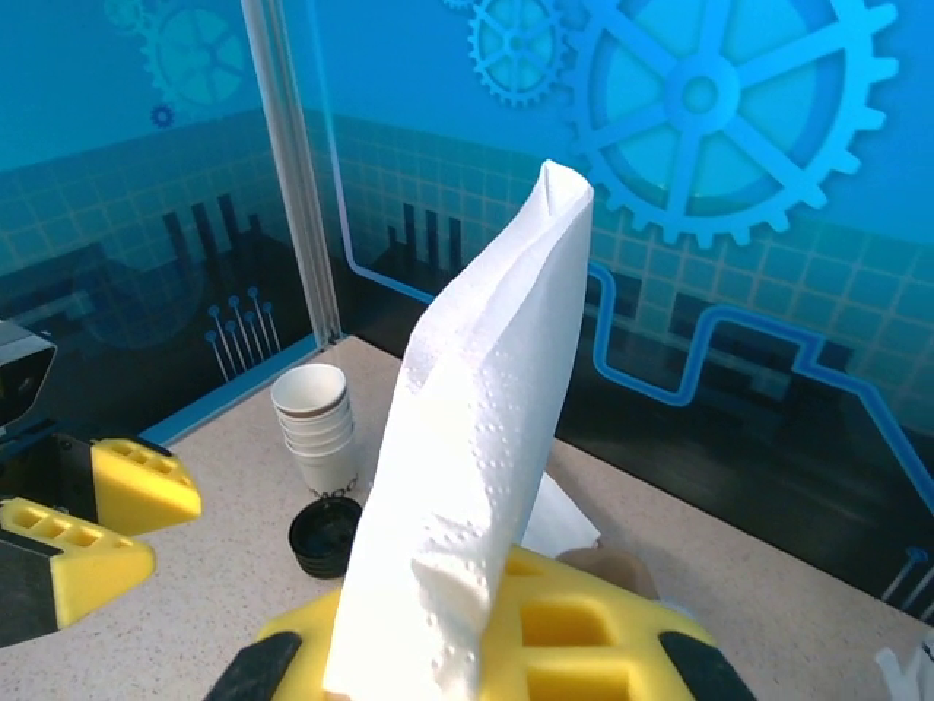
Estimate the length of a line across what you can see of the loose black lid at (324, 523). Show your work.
True size ~ 9.3 cm
Endpoints: (310, 575), (332, 496)
Size in the image = sqrt((332 - 310)**2 + (575 - 496)**2) = 82 px
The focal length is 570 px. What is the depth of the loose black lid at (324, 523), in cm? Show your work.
Distance = focal length * true size / size in the image = 570 * 9.3 / 82 = 64.6 cm
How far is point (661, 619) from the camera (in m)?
0.07
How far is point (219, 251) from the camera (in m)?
0.89
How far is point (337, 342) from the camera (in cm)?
110.1
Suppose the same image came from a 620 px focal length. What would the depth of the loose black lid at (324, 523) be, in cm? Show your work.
Distance = focal length * true size / size in the image = 620 * 9.3 / 82 = 70.3 cm
